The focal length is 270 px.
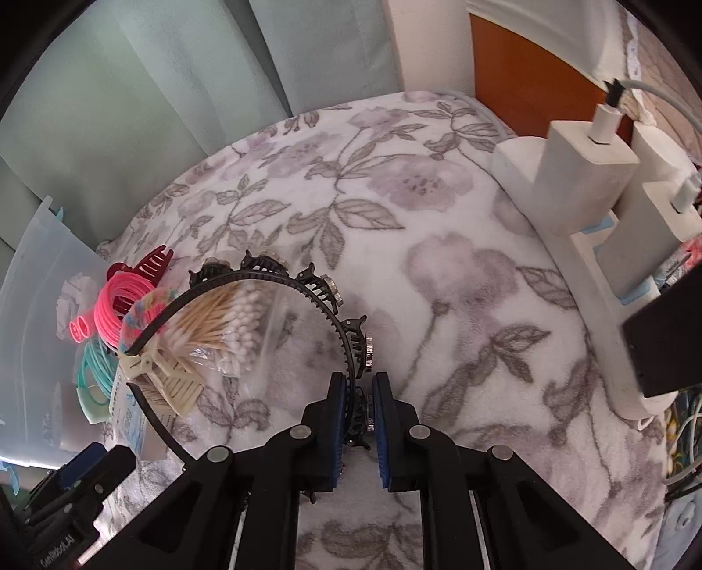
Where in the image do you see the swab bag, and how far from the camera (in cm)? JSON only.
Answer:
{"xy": [228, 324], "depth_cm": 13.6}

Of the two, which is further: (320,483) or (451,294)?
(451,294)

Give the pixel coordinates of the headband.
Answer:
[280, 280]

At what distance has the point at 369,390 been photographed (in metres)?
0.12

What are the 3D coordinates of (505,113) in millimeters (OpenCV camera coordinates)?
(141, -185, 174)

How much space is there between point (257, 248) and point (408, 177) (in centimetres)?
12.0

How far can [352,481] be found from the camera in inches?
4.26

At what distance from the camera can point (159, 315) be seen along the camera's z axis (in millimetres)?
124

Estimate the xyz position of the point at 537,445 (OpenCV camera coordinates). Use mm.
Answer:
(83, 62, 91)

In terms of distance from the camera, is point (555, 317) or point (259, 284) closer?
point (555, 317)

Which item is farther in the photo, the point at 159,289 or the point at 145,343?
the point at 159,289

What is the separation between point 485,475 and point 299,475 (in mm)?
54

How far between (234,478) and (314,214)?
166mm

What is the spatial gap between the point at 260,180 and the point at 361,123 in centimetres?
11.4

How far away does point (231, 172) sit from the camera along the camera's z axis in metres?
0.25

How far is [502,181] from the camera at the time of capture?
0.15m

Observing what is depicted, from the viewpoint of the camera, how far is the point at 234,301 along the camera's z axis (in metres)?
0.14

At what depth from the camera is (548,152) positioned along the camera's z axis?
7.6cm

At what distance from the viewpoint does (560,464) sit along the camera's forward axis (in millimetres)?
82

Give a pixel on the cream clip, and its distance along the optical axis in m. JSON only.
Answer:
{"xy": [171, 386], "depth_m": 0.133}
